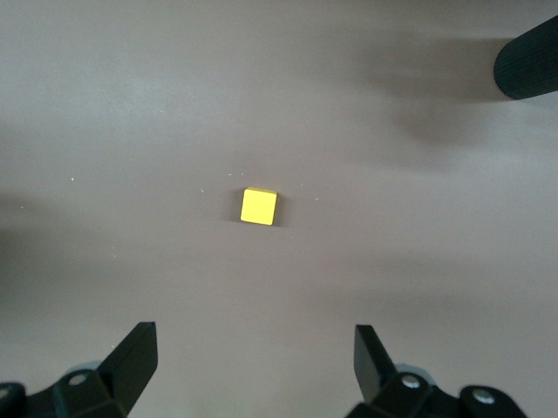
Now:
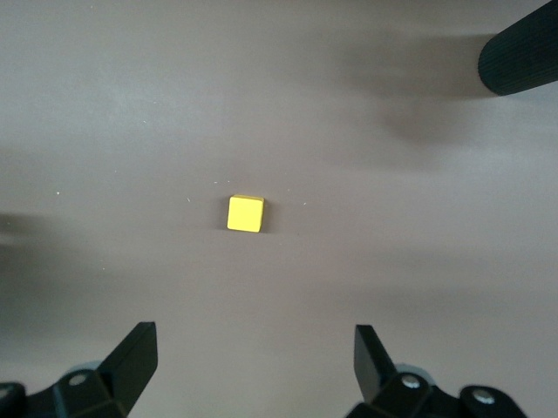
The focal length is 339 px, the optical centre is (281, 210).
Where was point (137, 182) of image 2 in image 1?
[151, 171]
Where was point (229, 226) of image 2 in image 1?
[243, 218]
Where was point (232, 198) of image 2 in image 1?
[246, 191]
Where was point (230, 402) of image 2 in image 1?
[234, 393]
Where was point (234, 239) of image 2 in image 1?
[247, 232]
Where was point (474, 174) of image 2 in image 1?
[485, 176]
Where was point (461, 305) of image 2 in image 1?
[466, 305]
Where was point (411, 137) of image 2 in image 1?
[424, 137]
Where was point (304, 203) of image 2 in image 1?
[316, 198]
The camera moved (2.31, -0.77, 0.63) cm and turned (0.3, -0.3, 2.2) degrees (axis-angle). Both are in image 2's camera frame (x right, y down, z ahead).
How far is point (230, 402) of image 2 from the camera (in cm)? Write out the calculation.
Match in image 1: (234, 393)
Lens distortion: small
With the camera's turn undone = (234, 393) rotated by (-0.3, 0.3, -2.2) degrees = (243, 397)
Shift in x = 243 - 230 = 13 px
Pixels from centre = 243 - 281 = -38 px
Depth = (focal length * move right - pixels from centre * move ahead) / shift = (339 * 2.31 - (-38) * 0.63) / 13 = (783.09 - (-23.94)) / 13 = 807.03 / 13 = 62.1 cm
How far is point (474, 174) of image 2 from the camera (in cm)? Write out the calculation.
Match in image 1: (485, 176)
Lens distortion: small
With the camera's turn undone = (485, 176) rotated by (-0.3, 0.3, -2.2) degrees = (486, 170)
Shift in x = 486 - 474 = 12 px
Pixels from centre = 486 - 281 = 205 px
Depth = (focal length * move right - pixels from centre * move ahead) / shift = (339 * 2.31 - 205 * 0.63) / 12 = (783.09 - 129.15) / 12 = 653.94 / 12 = 54.5 cm
